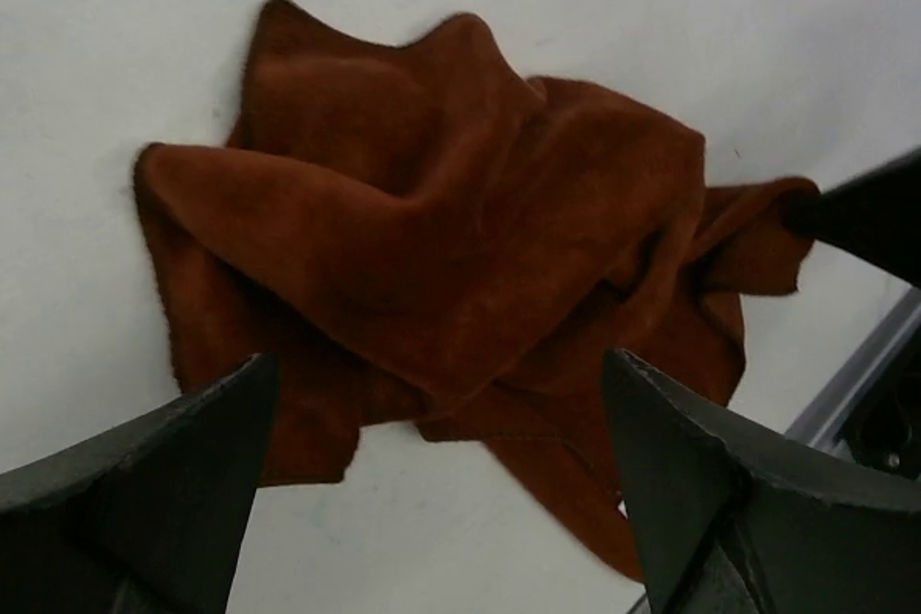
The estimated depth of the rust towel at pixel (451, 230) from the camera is 23.8 cm.
